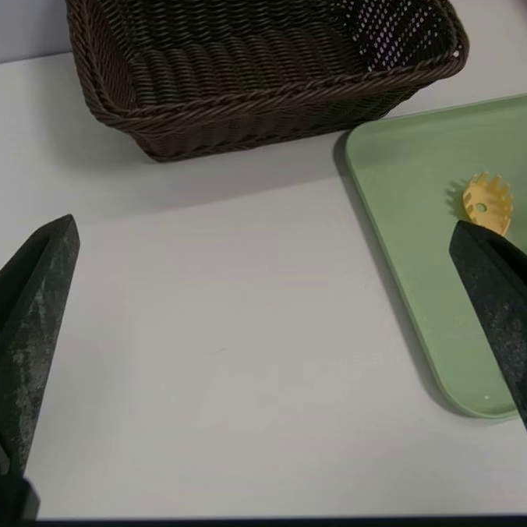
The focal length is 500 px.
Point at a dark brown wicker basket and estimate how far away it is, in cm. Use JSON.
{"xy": [240, 56], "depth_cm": 50.4}
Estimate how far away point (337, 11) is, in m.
0.520
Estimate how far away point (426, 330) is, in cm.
38.1
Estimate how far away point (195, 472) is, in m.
0.339
